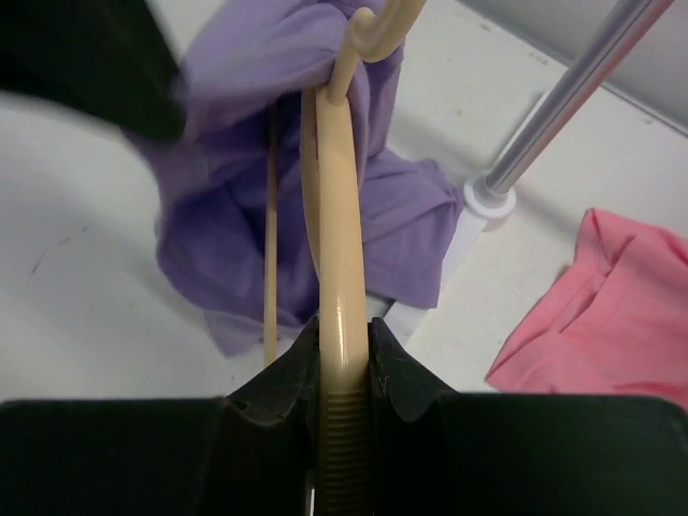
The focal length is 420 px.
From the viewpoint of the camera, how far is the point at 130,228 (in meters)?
0.406

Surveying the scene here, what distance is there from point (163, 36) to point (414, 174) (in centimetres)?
28.4

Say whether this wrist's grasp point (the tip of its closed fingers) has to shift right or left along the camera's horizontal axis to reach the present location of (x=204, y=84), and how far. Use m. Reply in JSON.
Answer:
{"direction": "left", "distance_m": 0.041}

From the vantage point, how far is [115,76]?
91 mm

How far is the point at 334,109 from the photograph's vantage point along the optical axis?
13.2 centimetres

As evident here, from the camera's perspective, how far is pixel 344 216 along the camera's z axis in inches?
4.72

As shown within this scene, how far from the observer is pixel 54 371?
0.354m

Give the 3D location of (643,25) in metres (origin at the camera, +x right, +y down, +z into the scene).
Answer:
(0.162, -0.130, 0.231)

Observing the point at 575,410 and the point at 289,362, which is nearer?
the point at 575,410

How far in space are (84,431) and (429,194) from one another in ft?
1.124

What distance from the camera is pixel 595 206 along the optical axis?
45.9cm

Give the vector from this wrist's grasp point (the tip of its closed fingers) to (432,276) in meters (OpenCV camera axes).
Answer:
(0.075, -0.010, 0.220)

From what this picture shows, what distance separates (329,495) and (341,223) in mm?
67

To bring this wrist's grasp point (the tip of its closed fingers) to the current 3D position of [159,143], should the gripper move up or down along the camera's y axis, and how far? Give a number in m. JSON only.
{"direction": "up", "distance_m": 0.055}

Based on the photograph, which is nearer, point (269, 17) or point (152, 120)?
point (152, 120)

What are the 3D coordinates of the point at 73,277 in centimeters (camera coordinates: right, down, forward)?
(-25.2, 1.5, 38.4)

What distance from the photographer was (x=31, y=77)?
0.305 feet

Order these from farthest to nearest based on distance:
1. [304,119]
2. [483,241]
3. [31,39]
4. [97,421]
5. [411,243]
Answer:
1. [483,241]
2. [411,243]
3. [304,119]
4. [31,39]
5. [97,421]

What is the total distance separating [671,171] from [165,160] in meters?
0.563

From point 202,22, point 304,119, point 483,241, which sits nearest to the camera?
point 304,119

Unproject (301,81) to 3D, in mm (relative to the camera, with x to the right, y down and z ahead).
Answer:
(-15, -55, 130)

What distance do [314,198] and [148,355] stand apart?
0.292 m

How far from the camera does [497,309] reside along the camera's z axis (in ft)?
1.333

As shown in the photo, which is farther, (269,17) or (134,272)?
(134,272)

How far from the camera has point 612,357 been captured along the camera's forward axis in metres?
0.390

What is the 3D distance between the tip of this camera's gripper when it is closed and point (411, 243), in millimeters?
223
